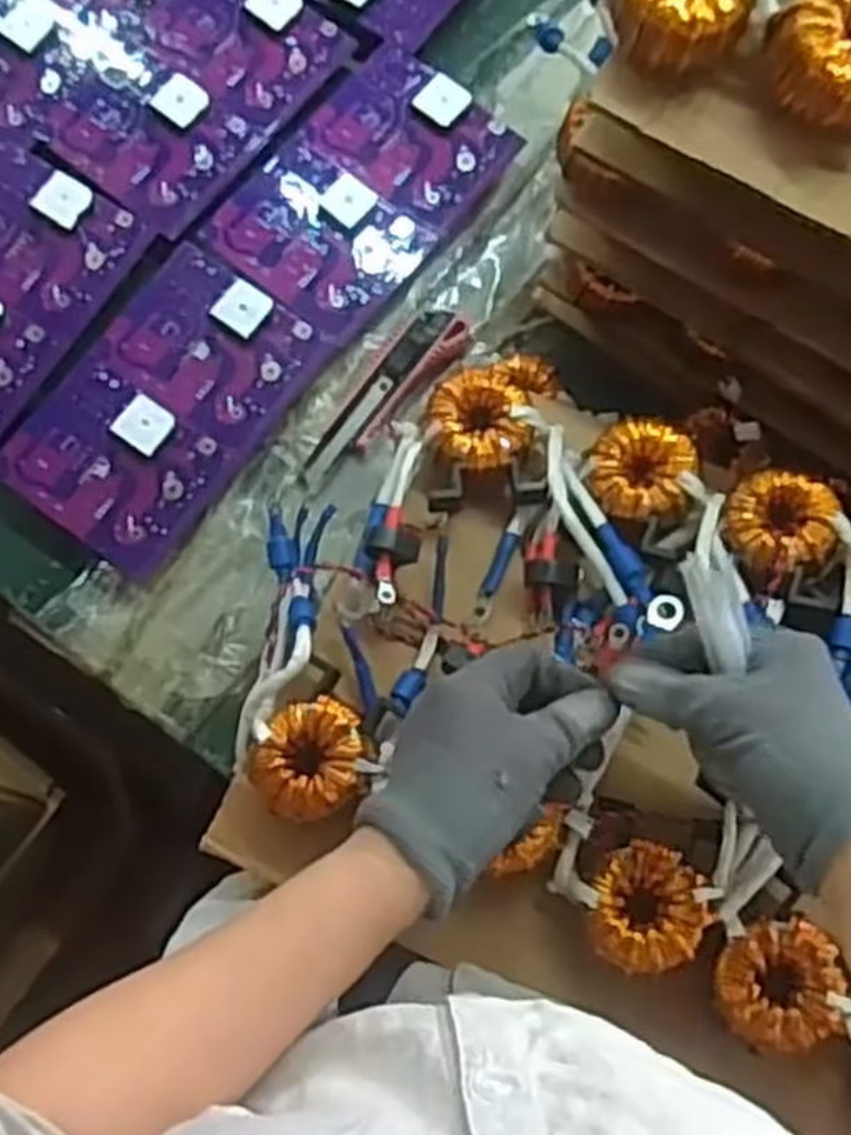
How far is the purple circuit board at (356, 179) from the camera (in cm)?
72.9
